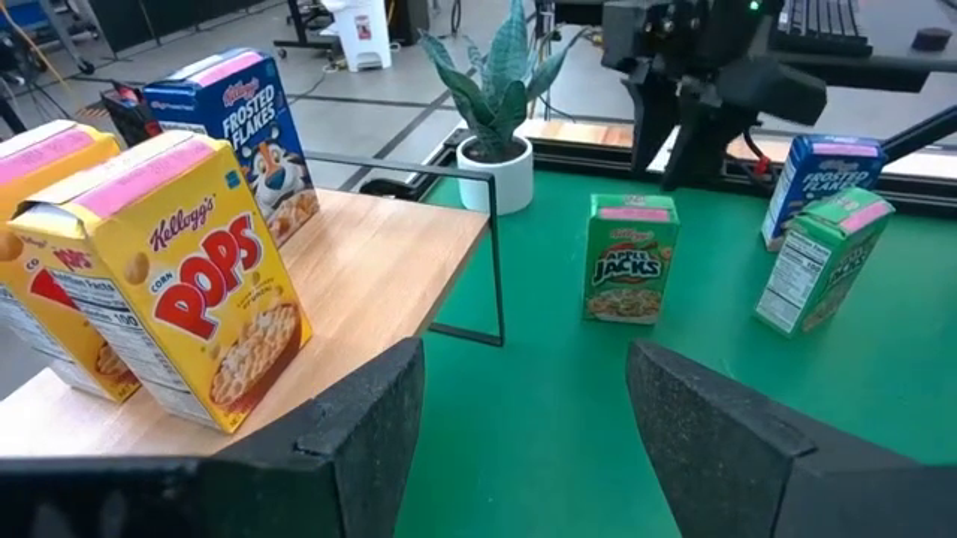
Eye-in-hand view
**Question:** Judging by depth from the camera, is the yellow cereal box seen at (144, 230) farther or closer than the blue cereal box seen at (217, 99)?
**Answer:** Closer.

**Question:** Going sideways, which direction moves the gripper toward the yellow cereal box seen at (144, 230): right or left?
**Answer:** Left.

**Question:** Is the gripper to the right of the blue cereal box seen at (217, 99)?
**Answer:** Yes.

**Question:** In the frame, is the blue cereal box seen at (217, 99) to the right or to the left of the green cereal box seen at (633, 223)?
**Answer:** Left.

**Question:** In the image, does the blue cereal box seen at (217, 99) appear up or down from the green cereal box seen at (633, 223)?
**Answer:** Up.

**Question:** Moving forward 100 mm, would the gripper's fingertips go farther than the green cereal box seen at (633, 223)?
**Answer:** No.

